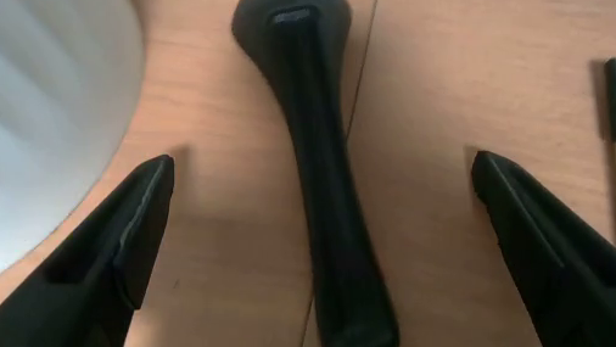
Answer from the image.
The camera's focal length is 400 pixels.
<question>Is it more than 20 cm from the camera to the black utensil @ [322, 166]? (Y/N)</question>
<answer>N</answer>
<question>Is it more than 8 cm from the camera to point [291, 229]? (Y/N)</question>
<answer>Y</answer>
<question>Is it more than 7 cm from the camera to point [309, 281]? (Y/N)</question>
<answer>Y</answer>
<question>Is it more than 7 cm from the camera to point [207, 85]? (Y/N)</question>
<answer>Y</answer>
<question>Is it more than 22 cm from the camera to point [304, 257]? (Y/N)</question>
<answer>N</answer>
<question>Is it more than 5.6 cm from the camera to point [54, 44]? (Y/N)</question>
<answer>Y</answer>
